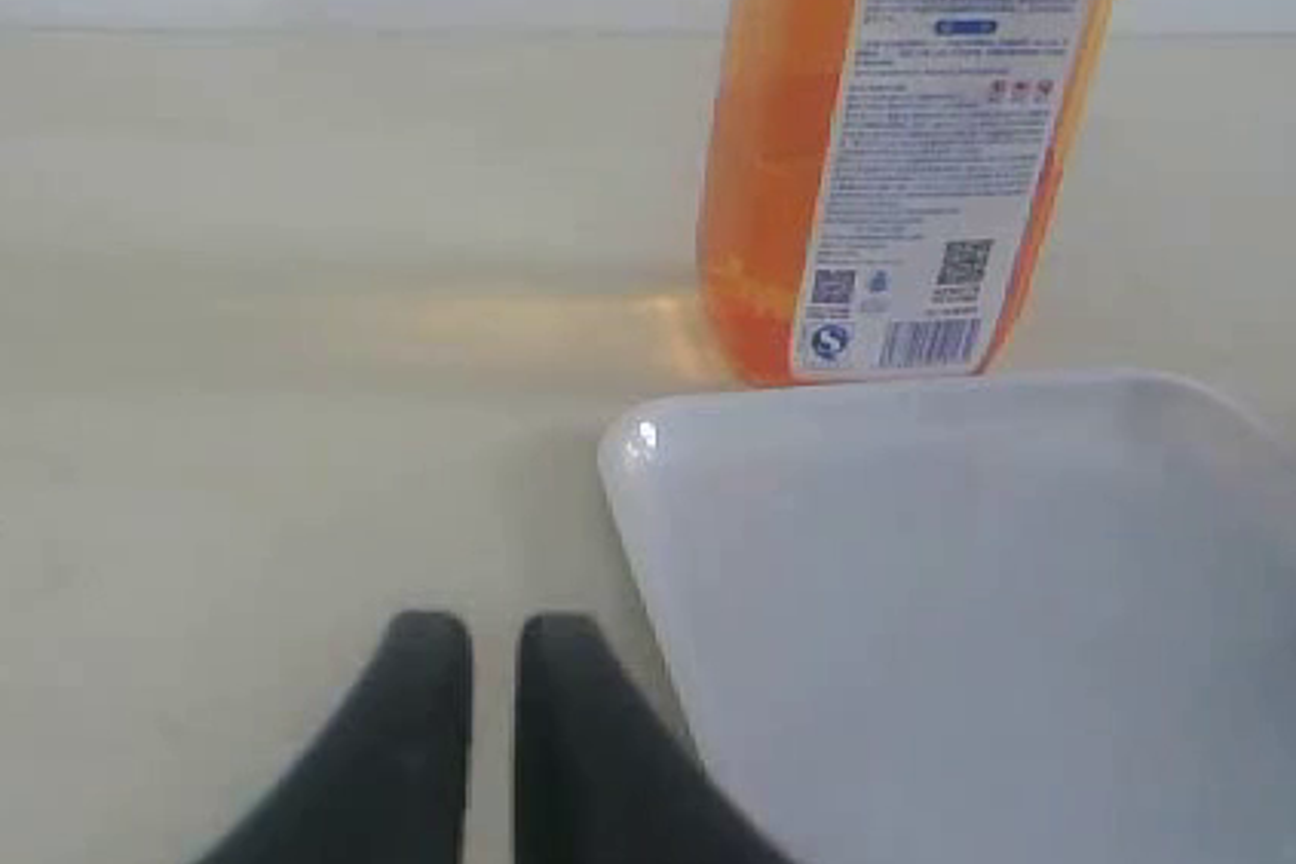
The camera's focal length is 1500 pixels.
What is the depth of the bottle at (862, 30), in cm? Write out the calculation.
Actual size ≈ 8.8 cm
Opposite edges: (732, 12), (1093, 63)
Size in pixels = √((1093 − 732)² + (63 − 12)²) = 365 px
Depth = focal length × actual size / size in pixels = 1500 × 8.8 / 365 = 36.2 cm
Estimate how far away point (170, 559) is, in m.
0.38
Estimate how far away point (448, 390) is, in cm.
44.8
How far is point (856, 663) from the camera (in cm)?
36.3
